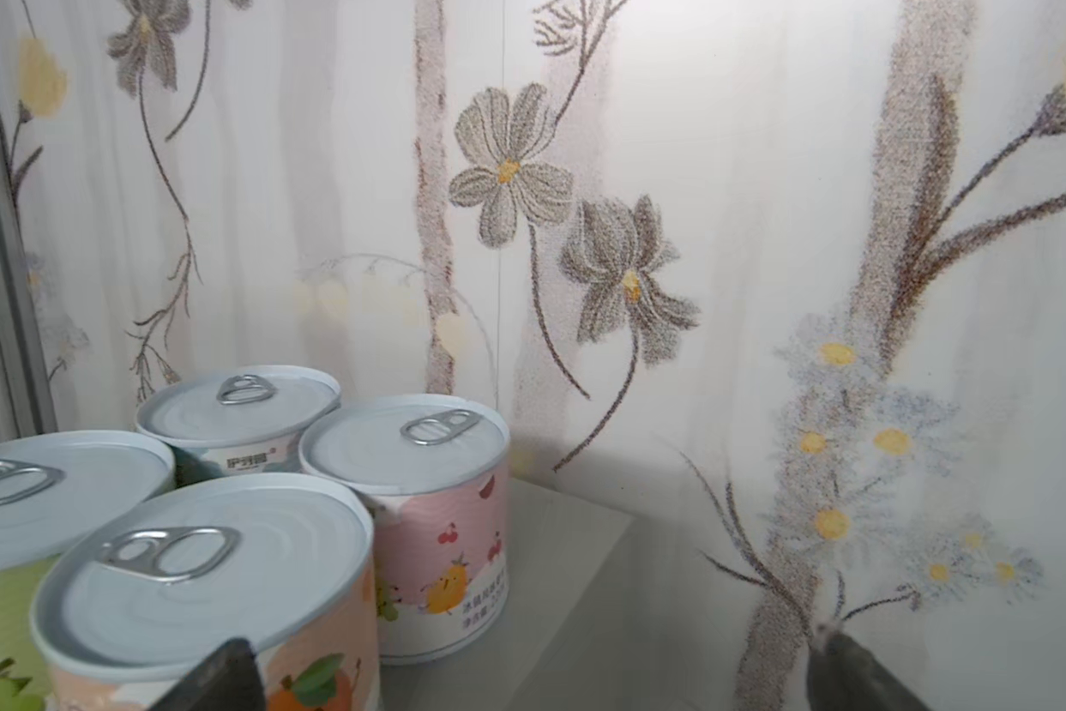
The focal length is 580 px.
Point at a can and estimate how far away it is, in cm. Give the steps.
Pixel: (418, 452)
Endpoints: (385, 397), (481, 634)
Apparent span = sqrt((481 - 385)**2 + (634 - 397)**2) = 256 px
Physical span ~ 9.4 cm
Distance = focal length * physical span / apparent span = 580 * 9.4 / 256 = 21.3 cm
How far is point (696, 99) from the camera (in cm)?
33.5
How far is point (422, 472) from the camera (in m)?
0.192
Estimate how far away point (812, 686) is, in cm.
9.5
